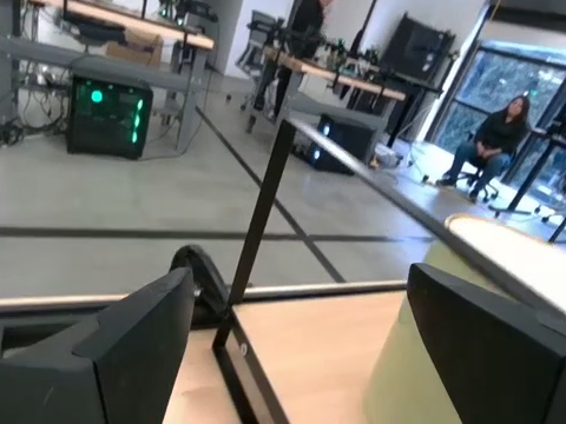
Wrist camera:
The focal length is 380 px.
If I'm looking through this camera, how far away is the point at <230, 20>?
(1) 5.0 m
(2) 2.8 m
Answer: (1) 5.0 m
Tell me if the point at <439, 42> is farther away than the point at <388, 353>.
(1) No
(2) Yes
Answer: (2) Yes
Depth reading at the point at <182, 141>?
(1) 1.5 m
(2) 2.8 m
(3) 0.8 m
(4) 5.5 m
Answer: (2) 2.8 m
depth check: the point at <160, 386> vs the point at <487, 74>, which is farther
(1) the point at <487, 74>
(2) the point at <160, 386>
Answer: (1) the point at <487, 74>
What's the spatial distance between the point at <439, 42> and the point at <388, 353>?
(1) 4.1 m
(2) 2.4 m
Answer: (1) 4.1 m
